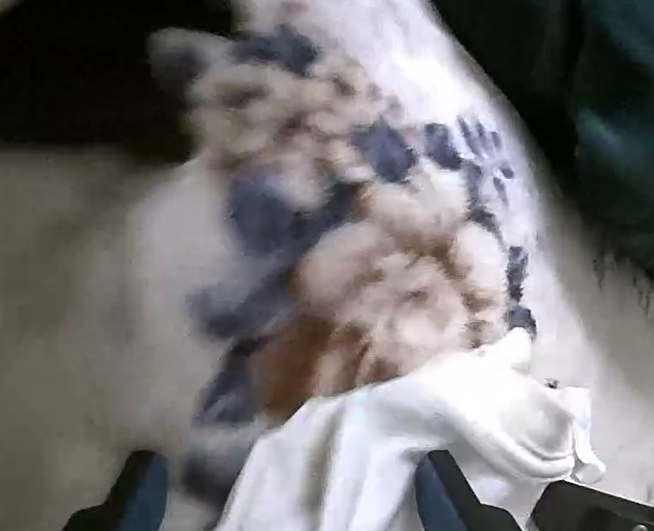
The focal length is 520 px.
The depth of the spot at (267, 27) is 150 millimetres.
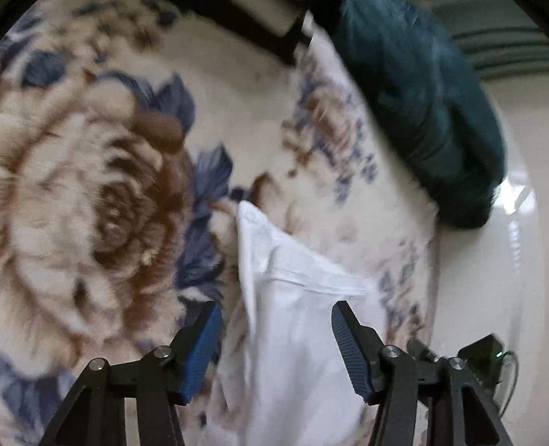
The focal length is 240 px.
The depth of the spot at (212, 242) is 161 millimetres.
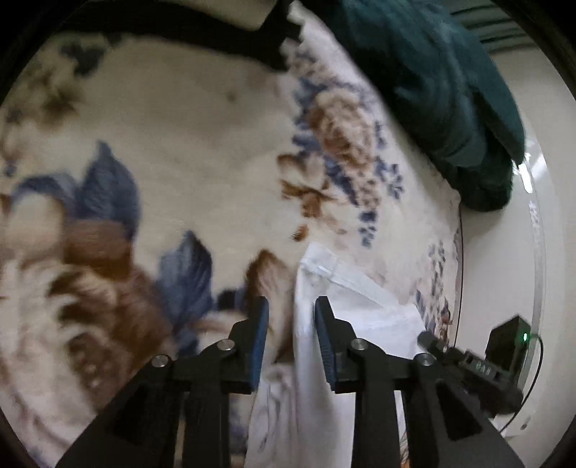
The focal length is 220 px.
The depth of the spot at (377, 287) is 203 millimetres.
